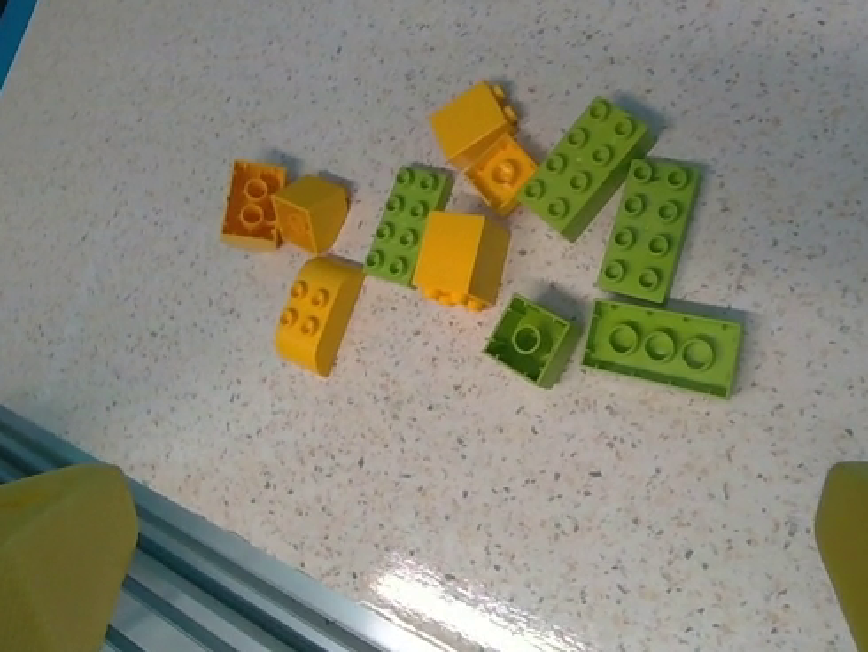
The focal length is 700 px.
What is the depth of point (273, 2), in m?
0.49
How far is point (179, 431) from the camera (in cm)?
42.2
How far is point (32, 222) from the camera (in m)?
0.56
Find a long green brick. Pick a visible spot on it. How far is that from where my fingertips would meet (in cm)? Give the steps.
Where the fingertips would meet: pixel (473, 498), depth: about 9.3 cm
Long green brick: pixel (659, 197), depth: about 31.7 cm
Ahead = object depth - fingertip depth = 31.7 - 9.3 = 22.4 cm
Right of the fingertips: about 8.9 cm
Down from the fingertips: about -5.4 cm
Distance = sqrt(ahead^2 + right^2 + down^2) = sqrt(22.4^2 + 8.9^2 + (-5.4)^2) = 24.7 cm
